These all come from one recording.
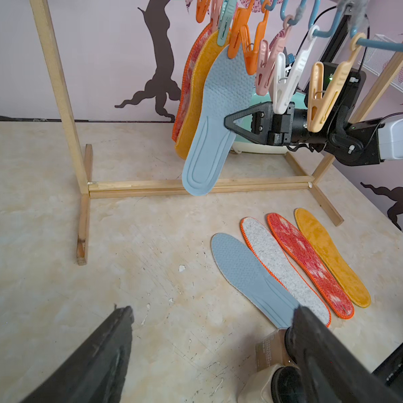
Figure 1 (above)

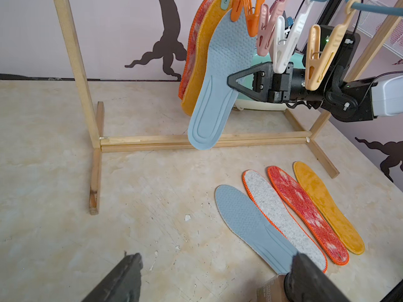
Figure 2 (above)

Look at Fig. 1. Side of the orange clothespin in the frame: right.
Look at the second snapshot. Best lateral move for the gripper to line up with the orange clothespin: right.
